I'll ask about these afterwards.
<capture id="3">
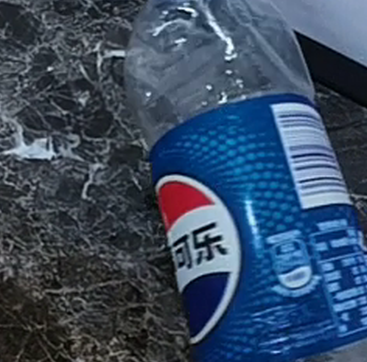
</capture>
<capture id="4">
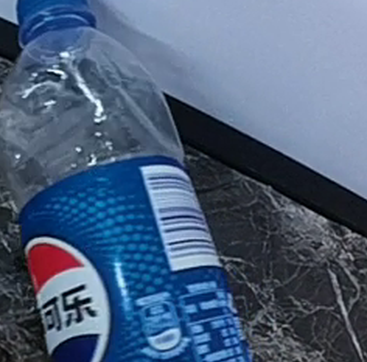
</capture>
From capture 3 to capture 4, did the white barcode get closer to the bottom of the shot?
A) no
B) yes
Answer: B
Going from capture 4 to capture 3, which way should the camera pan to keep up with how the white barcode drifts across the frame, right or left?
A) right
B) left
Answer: A
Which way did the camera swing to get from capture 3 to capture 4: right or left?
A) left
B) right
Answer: B
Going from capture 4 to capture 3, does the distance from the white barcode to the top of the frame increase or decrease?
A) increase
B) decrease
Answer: B
